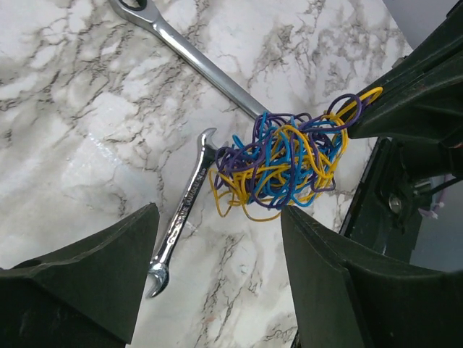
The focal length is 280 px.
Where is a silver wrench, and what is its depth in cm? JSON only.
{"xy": [158, 270], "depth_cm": 21.2}
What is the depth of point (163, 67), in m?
0.252
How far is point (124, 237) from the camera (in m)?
0.099
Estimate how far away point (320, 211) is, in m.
0.326
